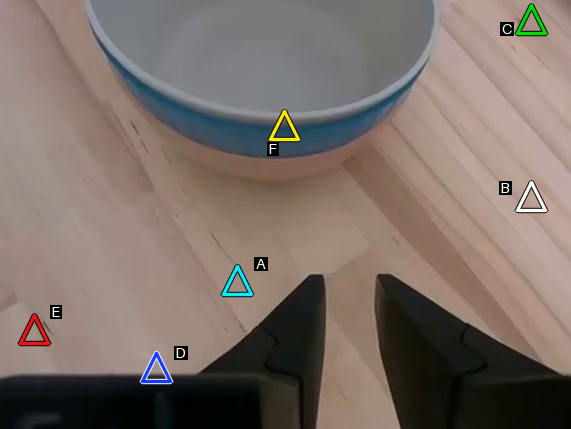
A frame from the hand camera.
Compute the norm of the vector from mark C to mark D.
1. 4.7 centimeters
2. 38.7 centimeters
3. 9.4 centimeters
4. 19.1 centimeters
2
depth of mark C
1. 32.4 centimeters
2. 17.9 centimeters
1
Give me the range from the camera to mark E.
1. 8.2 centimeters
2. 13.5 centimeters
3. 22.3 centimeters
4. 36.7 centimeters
3
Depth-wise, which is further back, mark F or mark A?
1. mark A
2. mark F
1
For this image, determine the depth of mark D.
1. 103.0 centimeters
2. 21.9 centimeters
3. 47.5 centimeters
2
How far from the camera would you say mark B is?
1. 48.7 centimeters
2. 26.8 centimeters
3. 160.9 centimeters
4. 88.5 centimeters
2
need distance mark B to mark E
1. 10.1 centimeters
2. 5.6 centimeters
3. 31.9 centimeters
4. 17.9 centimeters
3
